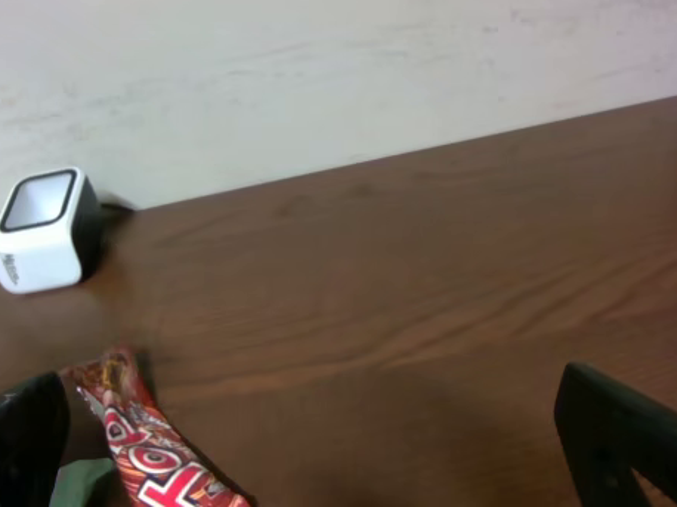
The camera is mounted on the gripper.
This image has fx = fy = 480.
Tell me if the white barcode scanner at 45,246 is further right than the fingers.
no
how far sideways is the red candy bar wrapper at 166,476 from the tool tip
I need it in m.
0.073 m left
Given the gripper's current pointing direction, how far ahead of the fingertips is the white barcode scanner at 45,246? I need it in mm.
approx. 339 mm
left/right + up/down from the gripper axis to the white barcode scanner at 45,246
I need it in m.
0.251 m left and 0.125 m down
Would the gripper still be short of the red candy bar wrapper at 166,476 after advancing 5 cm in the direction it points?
yes
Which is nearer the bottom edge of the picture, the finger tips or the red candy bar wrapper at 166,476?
the red candy bar wrapper at 166,476
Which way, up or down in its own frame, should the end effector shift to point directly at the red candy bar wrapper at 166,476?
down
